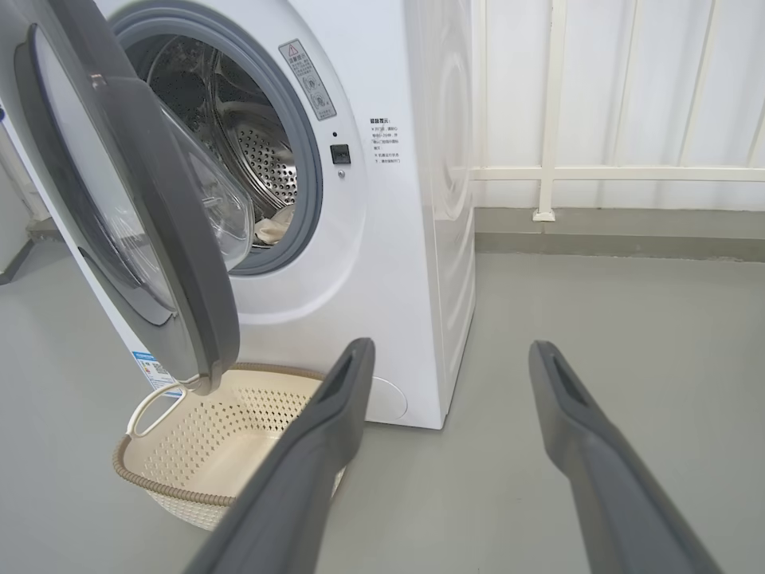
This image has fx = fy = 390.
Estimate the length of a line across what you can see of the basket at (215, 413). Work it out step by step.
Physical size ≈ 21.6 cm
Opposite edges: (153, 497), (252, 364)
Size in pixels = √((252 − 153)² + (497 − 364)²) = 166 px
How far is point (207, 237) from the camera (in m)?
0.277
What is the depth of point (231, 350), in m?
0.322
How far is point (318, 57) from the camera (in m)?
0.388
